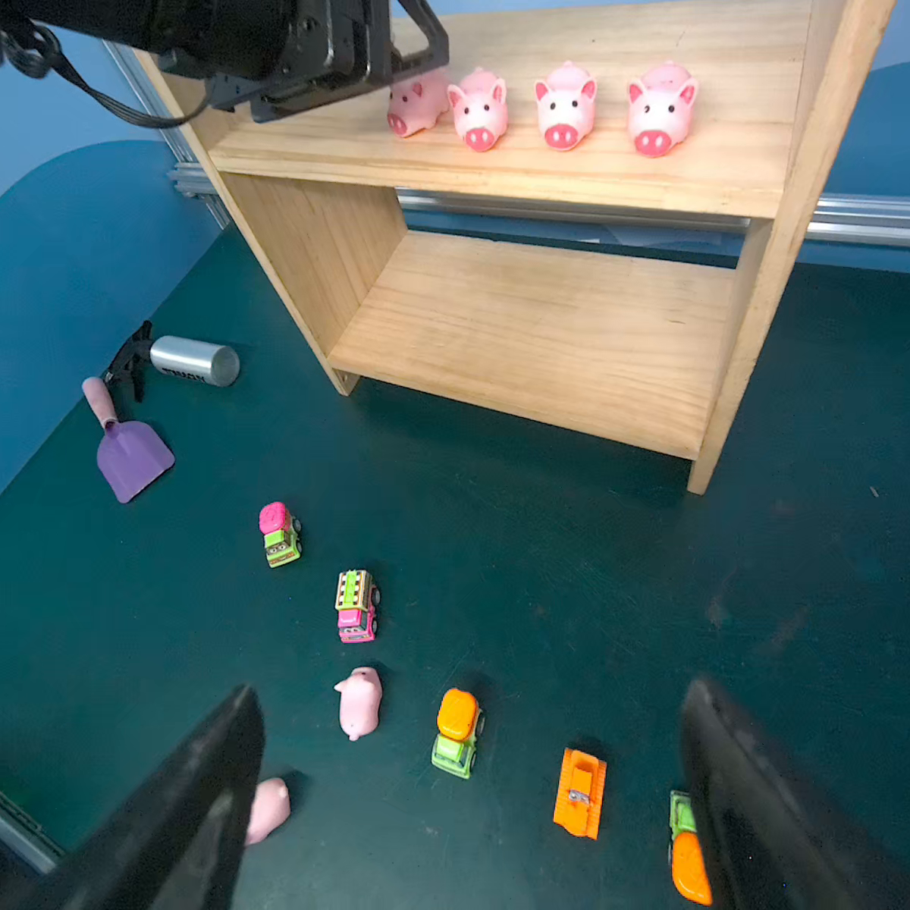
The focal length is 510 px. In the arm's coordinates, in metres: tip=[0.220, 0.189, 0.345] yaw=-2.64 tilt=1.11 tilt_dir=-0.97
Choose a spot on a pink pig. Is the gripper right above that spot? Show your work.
Pink pig: pixel (569, 89)
Where the gripper would land: (551, 788)
Error right in the picture ≈ 0.057 m
Error up in the picture ≈ 0.271 m
Picture right, in the arm's axes = (cos(yaw), sin(yaw)) = (cos(-2.64), sin(-2.64)) = (-0.877, -0.481)
Picture up, in the arm's axes = (-sin(yaw), cos(yaw)) = (0.481, -0.877)
Move = error right × picture right + error up × picture up = 0.057 × (-0.877, -0.481) + 0.271 × (0.481, -0.877) = (0.080, -0.265) m
Target = tip + move = (0.220, 0.189) + (0.080, -0.265) = (0.300, -0.076) m
Distance to move = √(0.080² + (-0.265)²) = 0.277 m
Lined up (within 0.02 m)? 0.277 ≥ 0.02, so no
